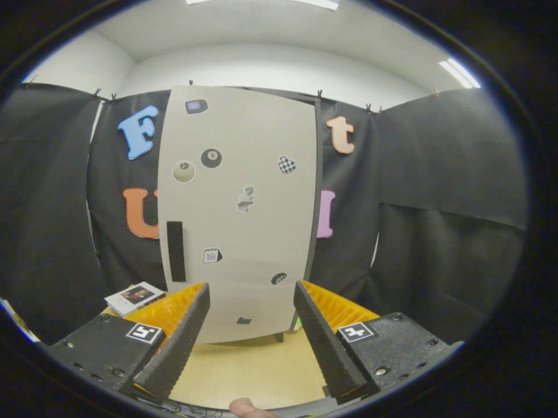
<question>Looking at this photo, what's the depth of the shoe cabinet near (241, 209)?
A. 320 mm
B. 658 mm
C. 1352 mm</question>
<answer>A</answer>
<question>distance from the shoe cabinet near (241, 209) to the spot at pixel (376, 309)?
A. 580 mm
B. 1179 mm</question>
<answer>B</answer>
<question>Tell me which of the spot at pixel (154, 116) and the spot at pixel (333, 312) is more distant from the lens.
A. the spot at pixel (333, 312)
B. the spot at pixel (154, 116)</question>
<answer>B</answer>
<question>the spot at pixel (222, 218) or the spot at pixel (376, 309) nearer to camera
A. the spot at pixel (222, 218)
B. the spot at pixel (376, 309)</question>
<answer>A</answer>
<question>Estimate the distance that separates the spot at pixel (239, 170) and the spot at pixel (227, 171). Measure in mm.</question>
<answer>21 mm</answer>
<question>Out of the spot at pixel (239, 170) and the spot at pixel (368, 191), which one is the farther away?
A. the spot at pixel (368, 191)
B. the spot at pixel (239, 170)</question>
<answer>A</answer>
<question>From the camera, how far is the spot at pixel (227, 171)?
A. 141 mm
B. 66 mm
C. 638 mm
D. 300 mm</question>
<answer>D</answer>
